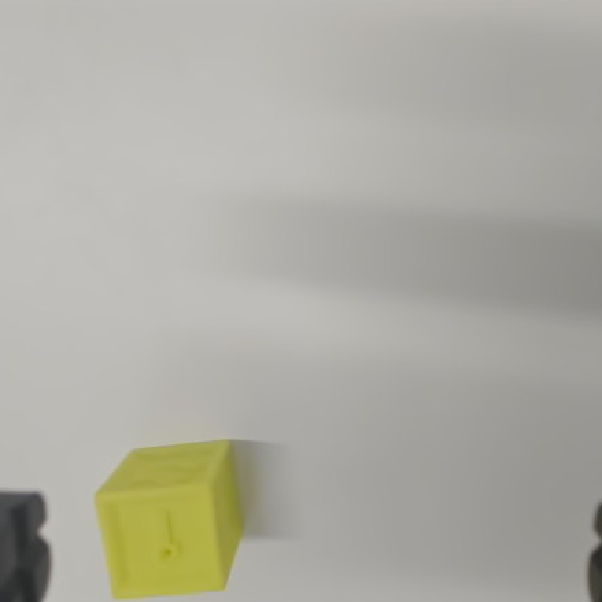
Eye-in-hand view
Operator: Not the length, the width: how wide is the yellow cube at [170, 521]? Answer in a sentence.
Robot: I'd say 2.8 inches.
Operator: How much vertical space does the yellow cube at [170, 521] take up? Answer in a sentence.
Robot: It stands 2.0 inches high.
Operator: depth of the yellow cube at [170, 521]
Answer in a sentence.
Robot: It's roughly 12.7 inches from the lens.
